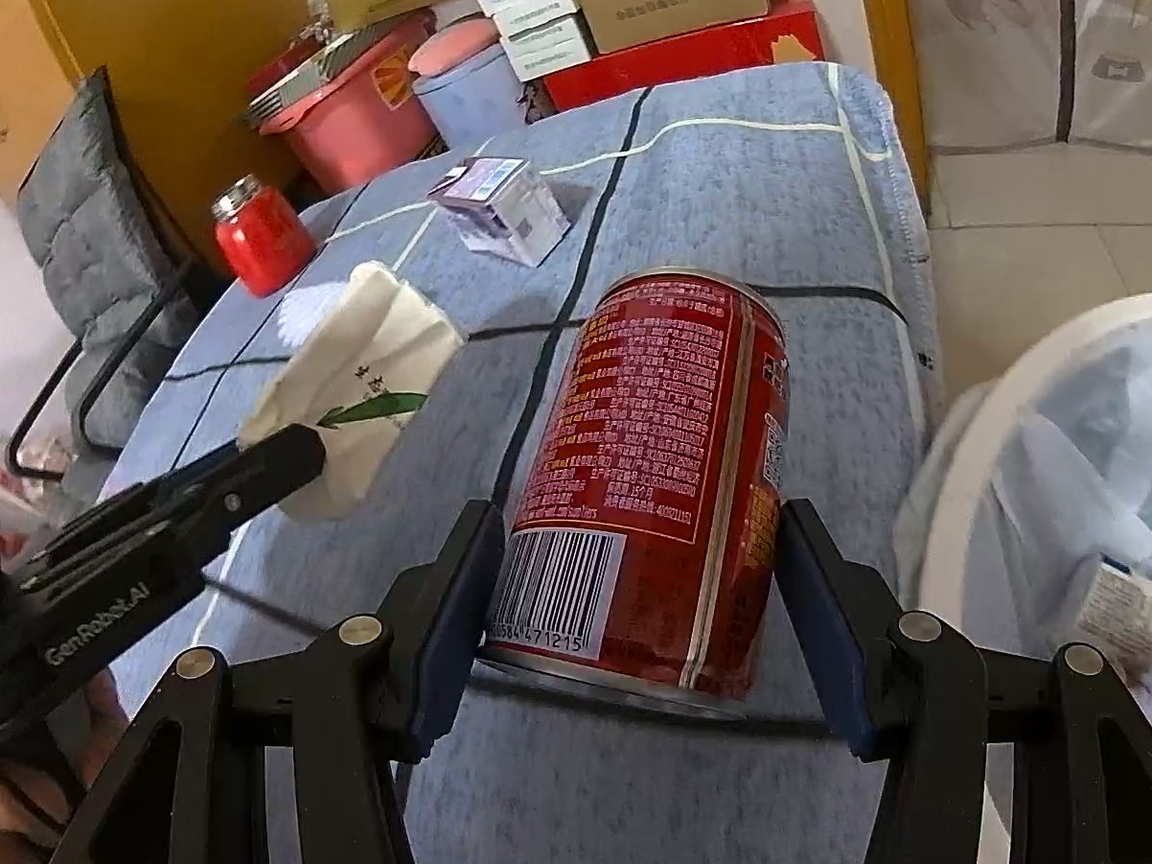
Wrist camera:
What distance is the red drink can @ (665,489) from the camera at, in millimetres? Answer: 97 mm
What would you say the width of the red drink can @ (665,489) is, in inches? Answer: 2 in
